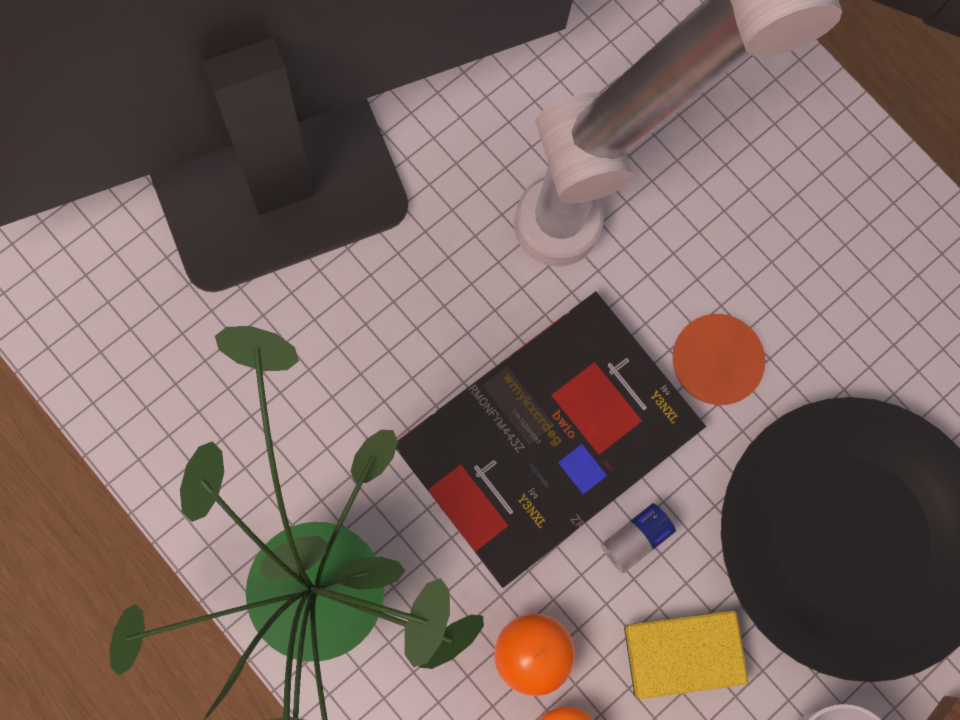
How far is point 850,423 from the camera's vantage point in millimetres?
1124

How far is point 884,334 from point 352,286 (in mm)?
511

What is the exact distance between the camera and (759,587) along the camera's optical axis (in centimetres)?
108.7

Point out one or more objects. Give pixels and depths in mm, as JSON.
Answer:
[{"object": "plate", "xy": [849, 538], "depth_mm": 1112}, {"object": "monitor", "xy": [161, 111], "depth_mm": 934}]

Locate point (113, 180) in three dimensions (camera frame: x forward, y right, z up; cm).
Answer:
(101.4, -30.7, 15.0)

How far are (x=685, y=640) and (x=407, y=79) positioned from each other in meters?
0.548

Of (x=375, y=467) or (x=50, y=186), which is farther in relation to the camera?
(x=50, y=186)

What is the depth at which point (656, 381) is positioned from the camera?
3.669 feet

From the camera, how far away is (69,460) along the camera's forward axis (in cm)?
186.5

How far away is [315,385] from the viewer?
1.120m

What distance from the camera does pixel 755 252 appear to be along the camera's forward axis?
117.2 cm

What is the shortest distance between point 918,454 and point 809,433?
10.4 cm

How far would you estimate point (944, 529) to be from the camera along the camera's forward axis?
1115mm

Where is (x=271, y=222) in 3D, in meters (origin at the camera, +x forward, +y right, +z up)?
(1.141, -0.197, 0.130)

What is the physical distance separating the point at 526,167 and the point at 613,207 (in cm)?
9.3

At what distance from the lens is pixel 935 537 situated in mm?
1115

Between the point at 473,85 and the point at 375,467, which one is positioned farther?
the point at 473,85
